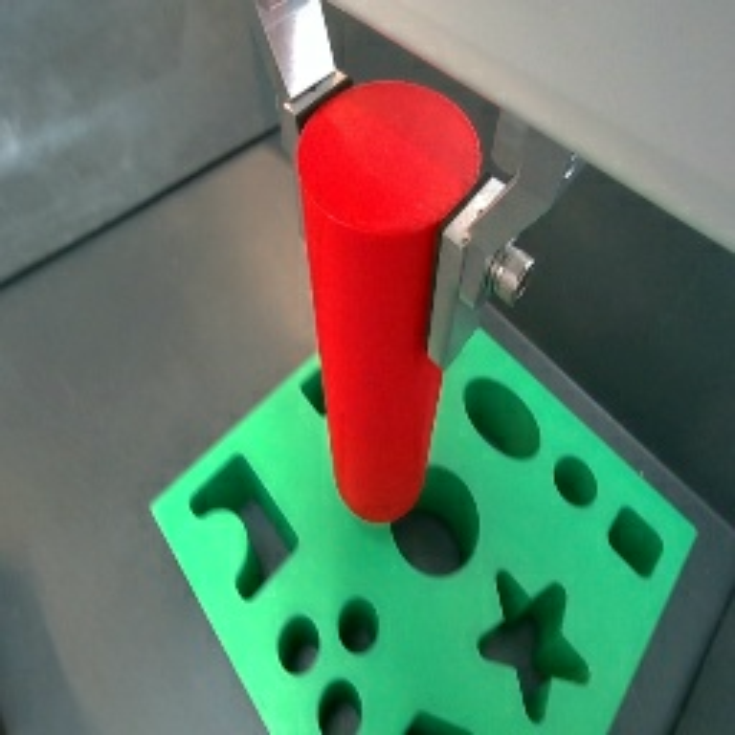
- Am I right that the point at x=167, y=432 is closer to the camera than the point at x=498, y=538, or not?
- no
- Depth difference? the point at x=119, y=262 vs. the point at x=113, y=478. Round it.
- approx. 10 centimeters
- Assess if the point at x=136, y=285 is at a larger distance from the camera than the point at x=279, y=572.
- yes
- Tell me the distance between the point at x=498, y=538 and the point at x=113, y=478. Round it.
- approx. 27 centimeters
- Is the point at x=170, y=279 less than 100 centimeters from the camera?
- yes
